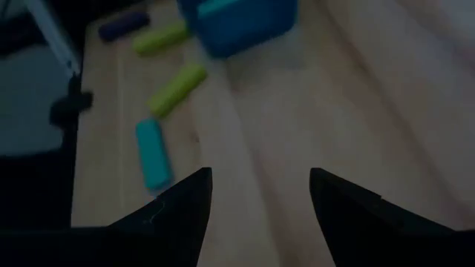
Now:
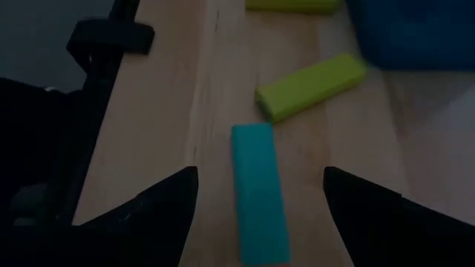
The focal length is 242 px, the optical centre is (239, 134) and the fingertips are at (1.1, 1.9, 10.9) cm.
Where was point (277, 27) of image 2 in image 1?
[159, 59]
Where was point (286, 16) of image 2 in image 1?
[164, 50]
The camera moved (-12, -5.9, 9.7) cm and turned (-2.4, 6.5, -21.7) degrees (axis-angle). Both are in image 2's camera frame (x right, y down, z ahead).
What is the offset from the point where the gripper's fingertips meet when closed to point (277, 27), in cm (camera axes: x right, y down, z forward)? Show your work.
In image 1: (159, 59)
Lens distortion: small
With the camera's turn undone = (159, 59) rotated by (2.4, -6.5, 21.7) degrees = (164, 14)
Disparity in x = 164 − 277 = -113 px
Pixels from centre = 164 − 239 = -75 px
Depth = (focal length × move right − pixels from centre × move ahead) ÷ disparity = (242 × (-12) − (-75) × 9.7) ÷ (-113) = (-2904 − (-727.5)) ÷ (-113) = -2176.5 ÷ (-113) = 19.3 cm
Right of the camera = (x − centre x) × depth ÷ focal length = (277 − 239) × 19.3 ÷ 242 = 3.0 cm
Down from the camera = (y − centre y) × depth ÷ focal length = (27 − 134) × 19.3 ÷ 242 = -8.5 cm
From the fingertips = (right, down, depth) − fingertips = (3.0, -8.5, 19.3) − (1.1, 1.9, 10.9) = (1.9, -10.4, 8.4) cm
If I closed now, would that point be between the fingertips? no
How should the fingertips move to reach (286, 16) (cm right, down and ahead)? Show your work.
In image 1: (164, 50)
Lens distortion: small
With the camera's turn undone = (164, 50) rotated by (2.4, -6.5, 21.7) degrees = (173, 7)
Disparity in x = 173 − 286 = -113 px
Pixels from centre = 173 − 239 = -66 px
Depth = (focal length × move right − pixels from centre × move ahead) ÷ disparity = (242 × (-12) − (-66) × 9.7) ÷ (-113) = (-2904 − (-640.2)) ÷ (-113) = -2263.8 ÷ (-113) = 20.0 cm
Right of the camera = (x − centre x) × depth ÷ focal length = (286 − 239) × 20.0 ÷ 242 = 3.9 cm
Down from the camera = (y − centre y) × depth ÷ focal length = (16 − 134) × 20.0 ÷ 242 = -9.8 cm
From the fingertips = (right, down, depth) − fingertips = (3.9, -9.8, 20.0) − (1.1, 1.9, 10.9) = (2.8, -11.7, 9.1) cm
If I closed now, would that point be between the fingertips? no
